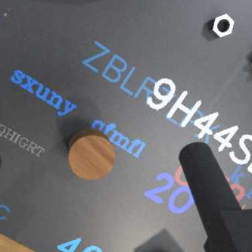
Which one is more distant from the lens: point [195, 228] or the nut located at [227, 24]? point [195, 228]
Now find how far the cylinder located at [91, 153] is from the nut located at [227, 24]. 12.6 cm
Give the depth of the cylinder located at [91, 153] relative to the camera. 18.4 cm
